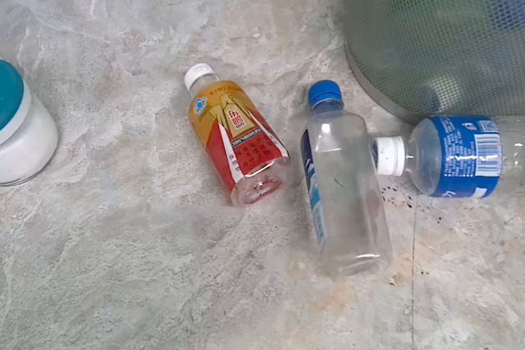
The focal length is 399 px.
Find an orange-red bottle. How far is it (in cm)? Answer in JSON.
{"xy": [238, 139], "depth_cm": 32.3}
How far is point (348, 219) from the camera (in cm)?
28.7
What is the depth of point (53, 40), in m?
0.469
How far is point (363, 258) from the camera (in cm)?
27.6
